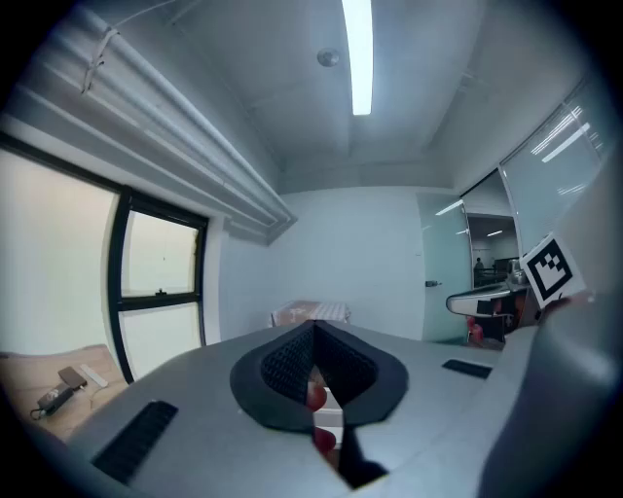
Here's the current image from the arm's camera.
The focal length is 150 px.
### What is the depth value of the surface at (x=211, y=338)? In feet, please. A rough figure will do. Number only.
4

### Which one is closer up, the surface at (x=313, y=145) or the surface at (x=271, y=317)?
surface at (x=271, y=317)

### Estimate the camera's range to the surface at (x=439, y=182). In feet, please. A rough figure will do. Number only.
6

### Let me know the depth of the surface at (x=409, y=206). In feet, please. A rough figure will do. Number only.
7

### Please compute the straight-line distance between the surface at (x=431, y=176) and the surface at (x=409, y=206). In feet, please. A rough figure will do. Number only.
3

